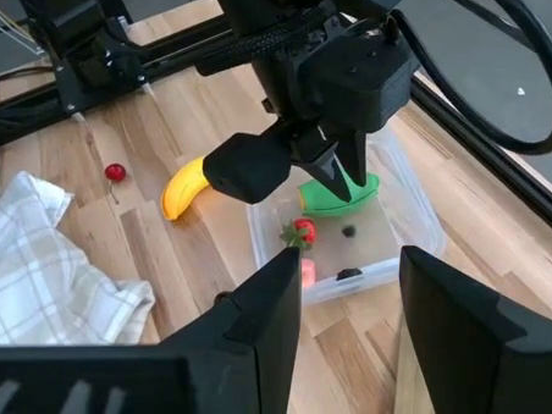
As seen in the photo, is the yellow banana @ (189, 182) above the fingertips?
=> Yes.
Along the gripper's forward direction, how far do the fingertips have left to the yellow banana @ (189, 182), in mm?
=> 347 mm along the approach axis.
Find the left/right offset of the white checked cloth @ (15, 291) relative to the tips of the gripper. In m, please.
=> 0.289 m to the left, roughly.
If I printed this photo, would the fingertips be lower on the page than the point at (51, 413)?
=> No.
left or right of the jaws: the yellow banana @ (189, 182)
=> Left, I think.
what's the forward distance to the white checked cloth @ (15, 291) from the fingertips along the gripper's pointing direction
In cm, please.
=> Estimated 20.9 cm.
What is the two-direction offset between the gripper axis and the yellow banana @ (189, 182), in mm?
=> It's 163 mm to the left and 96 mm down.
